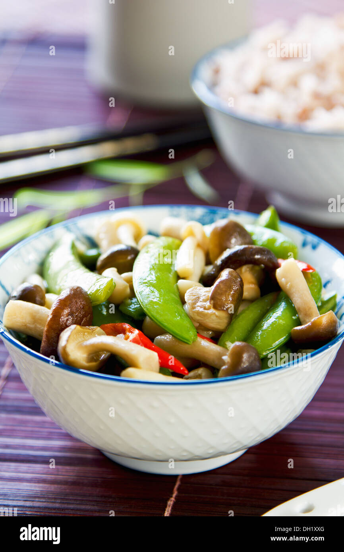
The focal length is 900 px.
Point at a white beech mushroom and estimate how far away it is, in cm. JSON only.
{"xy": [215, 354], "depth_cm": 32.2}
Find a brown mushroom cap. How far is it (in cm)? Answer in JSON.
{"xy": [241, 260], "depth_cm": 34.5}
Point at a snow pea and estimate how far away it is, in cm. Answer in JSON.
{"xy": [162, 288], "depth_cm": 34.0}
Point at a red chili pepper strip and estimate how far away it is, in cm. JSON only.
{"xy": [144, 342], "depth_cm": 32.4}
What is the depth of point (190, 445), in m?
0.313
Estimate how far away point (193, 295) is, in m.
0.335
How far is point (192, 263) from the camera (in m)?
0.354
